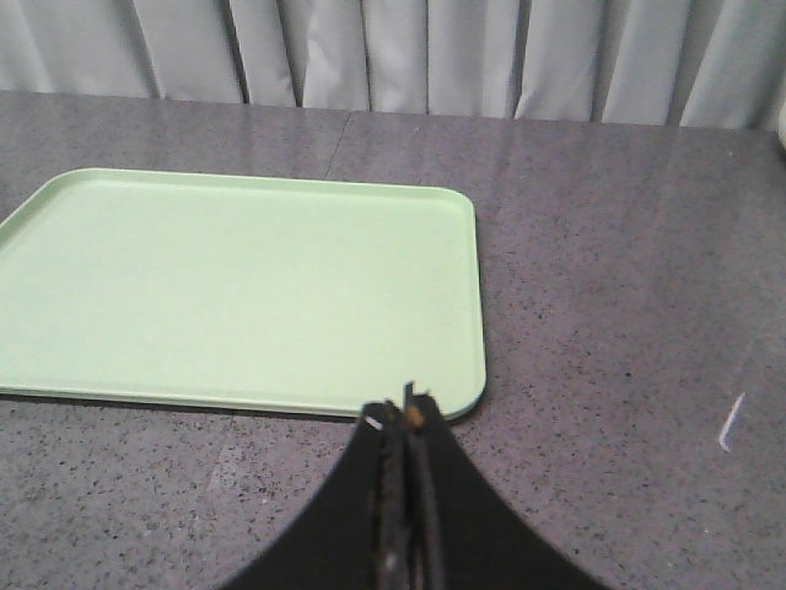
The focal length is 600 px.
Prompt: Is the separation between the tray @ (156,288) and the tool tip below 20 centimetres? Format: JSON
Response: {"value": false}

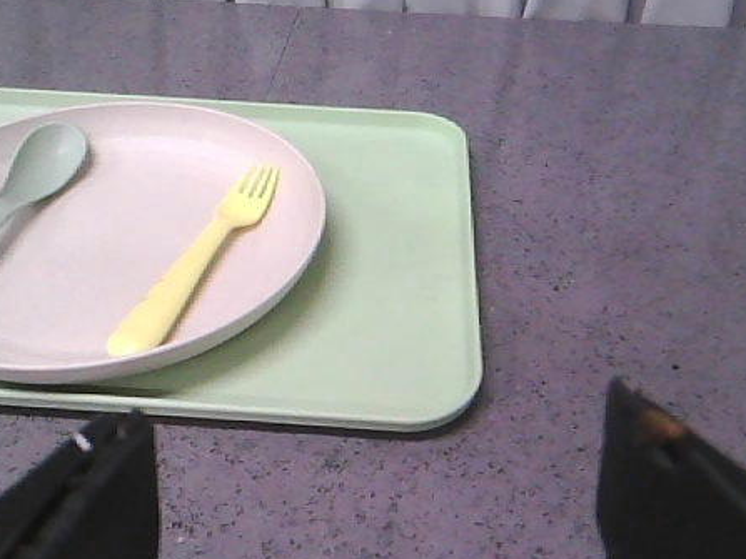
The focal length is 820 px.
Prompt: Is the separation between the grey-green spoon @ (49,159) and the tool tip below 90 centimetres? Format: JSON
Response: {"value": true}

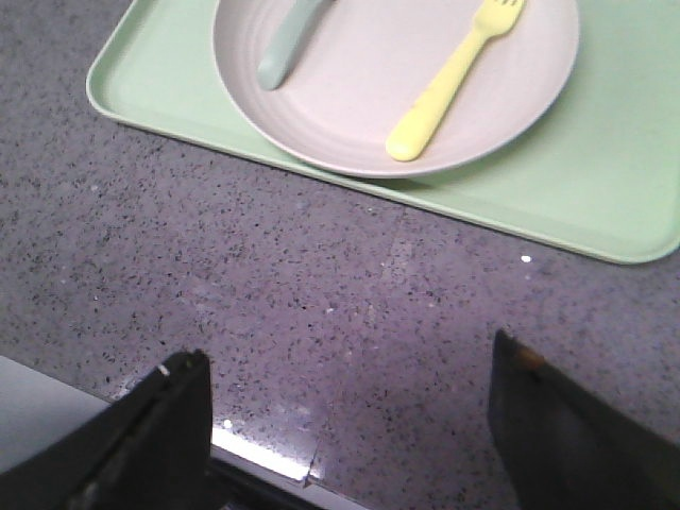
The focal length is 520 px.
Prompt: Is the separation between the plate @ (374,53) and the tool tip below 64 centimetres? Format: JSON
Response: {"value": true}

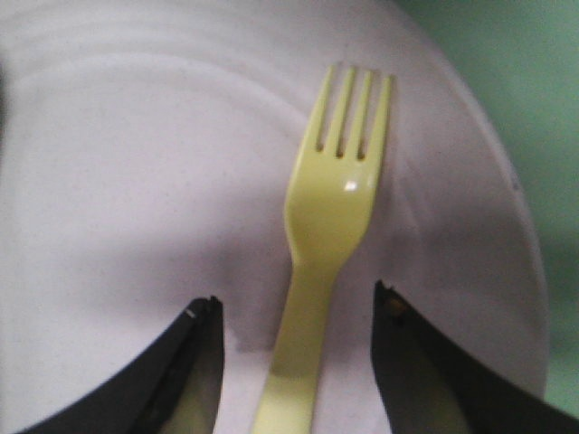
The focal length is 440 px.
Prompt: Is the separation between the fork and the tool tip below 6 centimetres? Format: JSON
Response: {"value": true}

